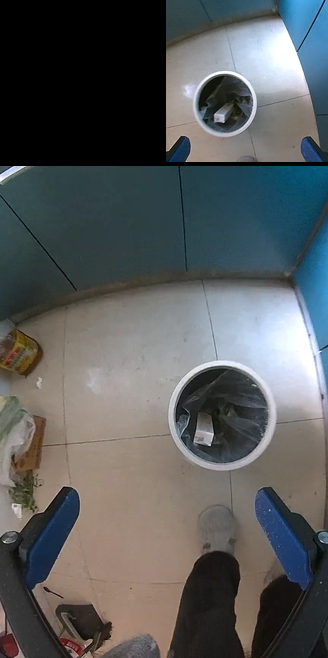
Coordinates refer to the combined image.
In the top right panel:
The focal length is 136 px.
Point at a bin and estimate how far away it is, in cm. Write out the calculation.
Location: (203, 119)
Edge pixels: (223, 71), (226, 137)
Size in pixels = sqrt((226 - 223)^2 + (137 - 71)^2) = 66 px
Physical size: about 24.5 cm
Distance = focal length * physical size / size in pixels = 136 * 24.5 / 66 = 50.5 cm
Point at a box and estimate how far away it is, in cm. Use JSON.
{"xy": [223, 116], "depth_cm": 54.9}
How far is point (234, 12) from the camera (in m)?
0.69
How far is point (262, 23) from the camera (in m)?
0.78
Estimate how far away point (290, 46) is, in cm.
73.9
